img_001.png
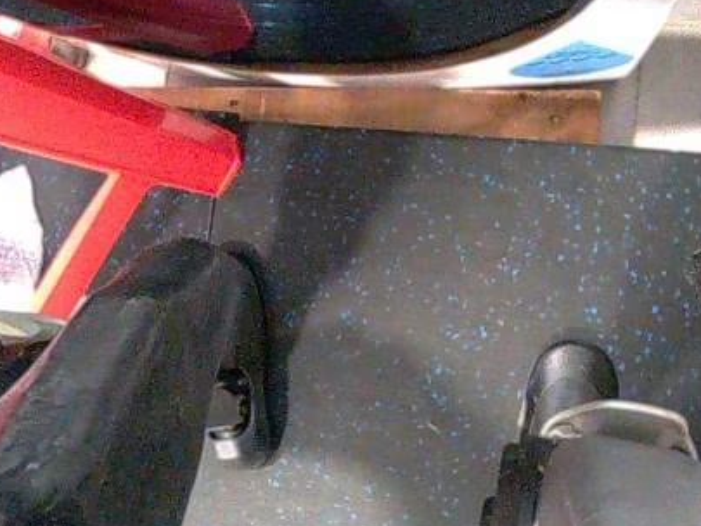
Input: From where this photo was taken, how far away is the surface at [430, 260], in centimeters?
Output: 61.9
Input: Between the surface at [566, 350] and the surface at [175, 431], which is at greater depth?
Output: surface at [566, 350]
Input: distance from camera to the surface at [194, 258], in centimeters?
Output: 8.7
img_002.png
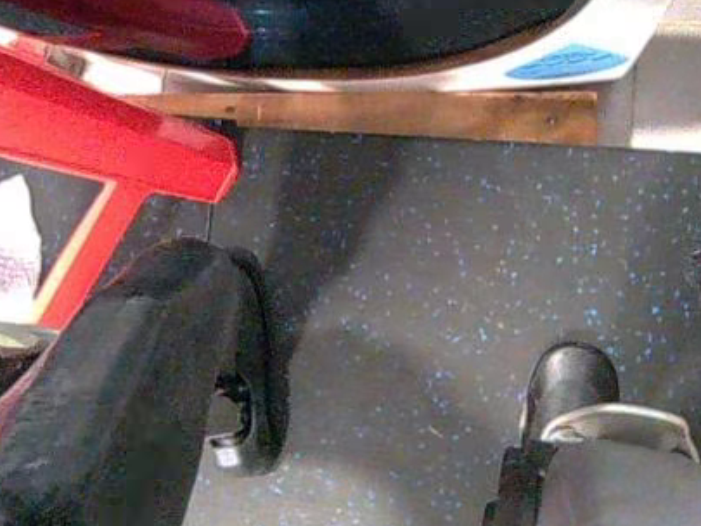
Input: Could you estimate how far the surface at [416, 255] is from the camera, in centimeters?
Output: 62.2
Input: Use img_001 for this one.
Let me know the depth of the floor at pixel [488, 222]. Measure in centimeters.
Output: 60.7
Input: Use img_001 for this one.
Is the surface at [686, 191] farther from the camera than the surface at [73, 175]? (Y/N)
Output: N
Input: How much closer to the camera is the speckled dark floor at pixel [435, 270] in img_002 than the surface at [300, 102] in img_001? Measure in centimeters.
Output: 9.3
